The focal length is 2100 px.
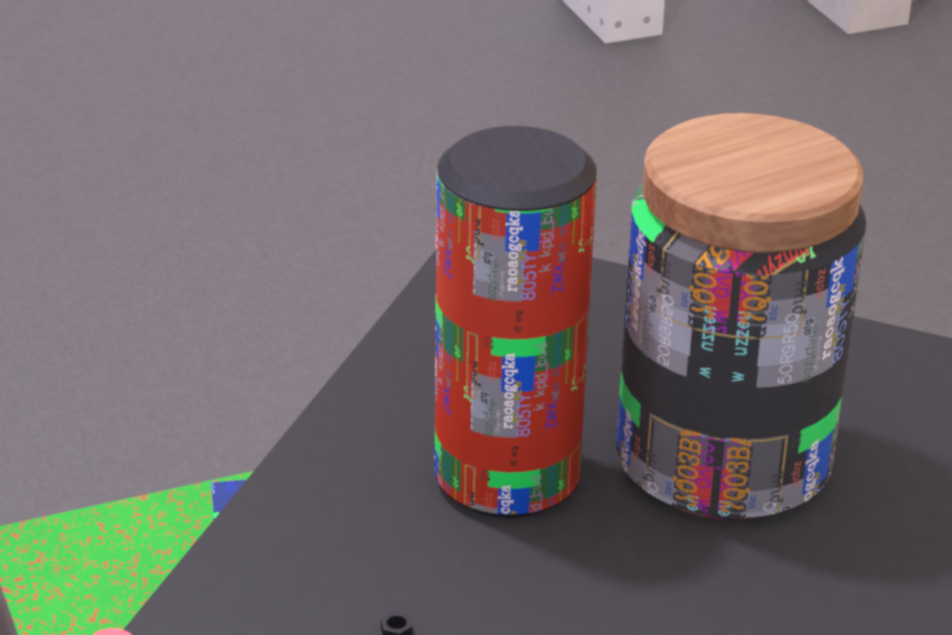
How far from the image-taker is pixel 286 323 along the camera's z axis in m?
2.572

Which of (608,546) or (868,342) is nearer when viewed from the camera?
(608,546)

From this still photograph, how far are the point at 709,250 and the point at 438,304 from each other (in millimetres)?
95

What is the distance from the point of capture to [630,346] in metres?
0.737

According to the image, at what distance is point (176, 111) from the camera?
119.37 inches

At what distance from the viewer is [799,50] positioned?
3236mm

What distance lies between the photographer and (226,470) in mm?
2324

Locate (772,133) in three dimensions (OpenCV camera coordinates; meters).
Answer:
(0.102, -0.064, 0.725)

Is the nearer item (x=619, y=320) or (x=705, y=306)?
(x=705, y=306)

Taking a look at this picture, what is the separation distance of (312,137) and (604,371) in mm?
2184

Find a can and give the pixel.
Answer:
(512, 317)

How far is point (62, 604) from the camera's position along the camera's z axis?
1.191m

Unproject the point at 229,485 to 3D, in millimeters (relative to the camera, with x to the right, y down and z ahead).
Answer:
(-146, 100, 1241)

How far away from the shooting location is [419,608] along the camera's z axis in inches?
27.83

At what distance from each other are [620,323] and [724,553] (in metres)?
0.148

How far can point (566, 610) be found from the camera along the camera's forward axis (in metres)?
0.707

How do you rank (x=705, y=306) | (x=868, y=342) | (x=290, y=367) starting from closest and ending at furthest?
(x=705, y=306) → (x=868, y=342) → (x=290, y=367)

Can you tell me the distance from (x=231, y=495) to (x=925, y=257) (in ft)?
5.493
